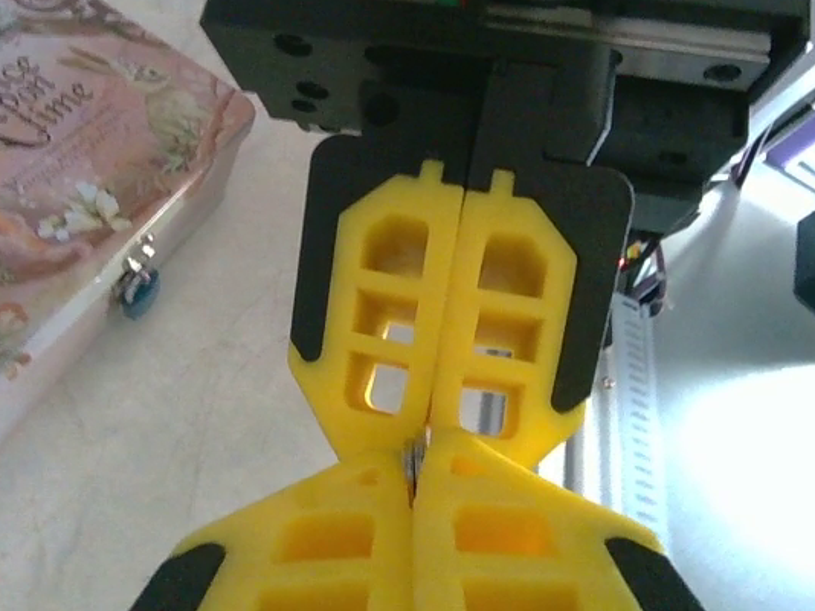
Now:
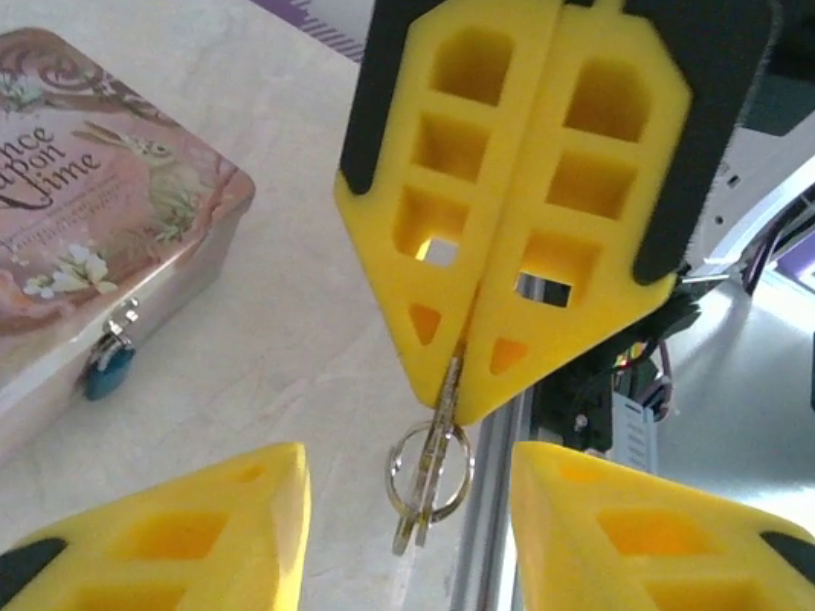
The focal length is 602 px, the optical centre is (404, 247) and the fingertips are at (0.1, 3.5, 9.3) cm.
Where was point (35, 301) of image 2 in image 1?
[52, 244]
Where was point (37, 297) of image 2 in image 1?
[53, 239]
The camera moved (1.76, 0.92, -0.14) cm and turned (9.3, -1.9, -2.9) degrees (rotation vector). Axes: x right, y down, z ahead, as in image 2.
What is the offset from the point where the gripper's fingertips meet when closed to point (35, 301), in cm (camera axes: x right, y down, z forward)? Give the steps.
Same point in image 1: (52, 244)
Lens distortion: small
Without the rotation = (52, 244) rotated by (-9.3, 1.9, 2.9) degrees = (73, 324)
Shift in x = 73 - 35 = 38 px
Pixels from centre = 73 - 404 = -331 px
Depth = (focal length × move right - pixels from centre × move ahead) / shift = (602 × 1.76 - (-331) × (-0.14)) / 38 = (1059.52 - 46.34) / 38 = 1013.18 / 38 = 26.7 cm
Right of the camera ≈ -16.6 cm
Down from the camera ≈ 2.4 cm
Offset = (right, down, depth) - fingertips = (-16.6, 2.4, 26.7) - (0.1, 3.5, 9.3) = (-16.7, -1.1, 17.4) cm
Between the fingers? no
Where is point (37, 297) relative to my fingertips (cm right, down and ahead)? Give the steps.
Same point in image 1: (53, 239)
Lens distortion: small
Without the rotation = (53, 239) rotated by (-9.3, 1.9, 2.9) degrees = (75, 319)
Shift in x = 75 - 37 = 38 px
Pixels from centre = 75 - 404 = -329 px
Depth = (focal length × move right - pixels from centre × move ahead) / shift = (602 × 1.76 - (-329) × (-0.14)) / 38 = (1059.52 - 46.06) / 38 = 1013.46 / 38 = 26.7 cm
Right of the camera ≈ -16.6 cm
Down from the camera ≈ 2.2 cm
Offset = (right, down, depth) - fingertips = (-16.6, 2.2, 26.7) - (0.1, 3.5, 9.3) = (-16.7, -1.3, 17.4) cm
Between the fingers? no
